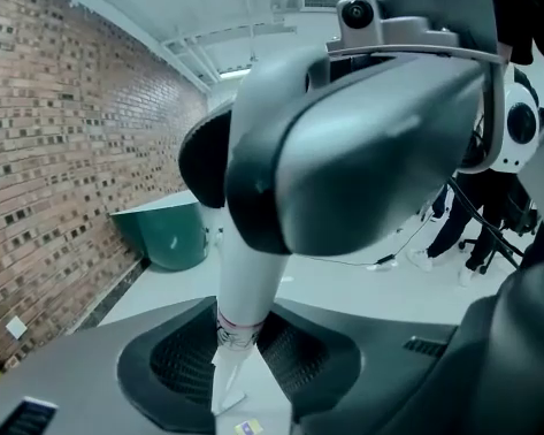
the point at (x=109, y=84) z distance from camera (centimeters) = 78.4
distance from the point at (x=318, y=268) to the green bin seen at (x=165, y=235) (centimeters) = 112.5
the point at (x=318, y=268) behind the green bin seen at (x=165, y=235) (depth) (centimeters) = 27.6
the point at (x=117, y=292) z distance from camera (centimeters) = 93.2
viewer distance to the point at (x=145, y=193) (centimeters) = 140.0
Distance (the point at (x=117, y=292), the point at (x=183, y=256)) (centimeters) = 60.0
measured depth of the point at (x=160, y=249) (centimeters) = 106.9
